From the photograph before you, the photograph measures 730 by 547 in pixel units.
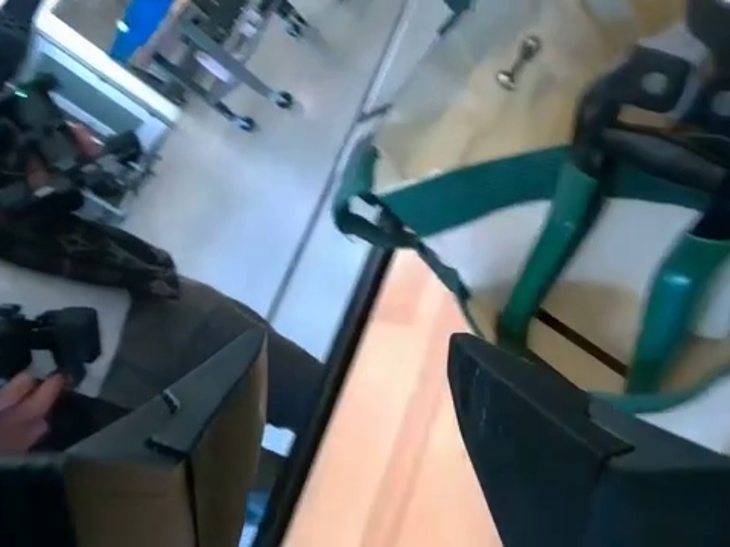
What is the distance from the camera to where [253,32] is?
3680 mm

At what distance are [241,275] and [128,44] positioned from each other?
1.987 m

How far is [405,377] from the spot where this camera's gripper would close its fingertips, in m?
0.231

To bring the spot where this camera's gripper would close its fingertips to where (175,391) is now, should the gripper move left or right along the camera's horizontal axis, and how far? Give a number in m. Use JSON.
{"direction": "left", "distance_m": 0.029}

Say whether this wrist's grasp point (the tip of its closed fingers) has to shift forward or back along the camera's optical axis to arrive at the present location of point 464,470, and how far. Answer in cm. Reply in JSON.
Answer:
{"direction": "forward", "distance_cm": 16.0}

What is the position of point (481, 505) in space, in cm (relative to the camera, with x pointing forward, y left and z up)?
(25.3, -5.7, -11.6)

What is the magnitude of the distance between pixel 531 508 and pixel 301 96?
3658 millimetres

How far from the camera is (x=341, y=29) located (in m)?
3.569

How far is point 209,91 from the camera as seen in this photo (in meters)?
3.729

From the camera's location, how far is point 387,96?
2.528m

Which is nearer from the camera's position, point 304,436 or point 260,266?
point 304,436

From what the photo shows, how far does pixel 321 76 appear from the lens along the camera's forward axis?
11.077 feet

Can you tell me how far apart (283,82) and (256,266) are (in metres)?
1.941

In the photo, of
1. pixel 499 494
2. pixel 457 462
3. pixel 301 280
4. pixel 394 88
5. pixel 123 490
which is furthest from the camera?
pixel 394 88

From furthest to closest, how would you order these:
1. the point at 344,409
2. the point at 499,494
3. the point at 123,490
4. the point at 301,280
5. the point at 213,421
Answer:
1. the point at 301,280
2. the point at 344,409
3. the point at 499,494
4. the point at 213,421
5. the point at 123,490

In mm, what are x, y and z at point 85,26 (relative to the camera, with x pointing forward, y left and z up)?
(4531, 2720, 2413)

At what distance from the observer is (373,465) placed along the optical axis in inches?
12.37

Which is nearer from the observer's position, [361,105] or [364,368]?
[364,368]

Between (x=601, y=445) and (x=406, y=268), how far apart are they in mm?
326

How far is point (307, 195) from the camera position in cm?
261.0

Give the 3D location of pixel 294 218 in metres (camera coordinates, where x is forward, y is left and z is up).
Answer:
(2.597, 0.380, 0.294)

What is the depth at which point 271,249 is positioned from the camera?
260.7 centimetres

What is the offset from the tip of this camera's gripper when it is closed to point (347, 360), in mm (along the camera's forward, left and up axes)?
(276, 14, -50)

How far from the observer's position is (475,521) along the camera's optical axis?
0.251m

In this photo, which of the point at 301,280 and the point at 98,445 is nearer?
the point at 98,445

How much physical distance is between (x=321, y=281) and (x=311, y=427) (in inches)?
68.45

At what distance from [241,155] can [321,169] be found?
1419 millimetres
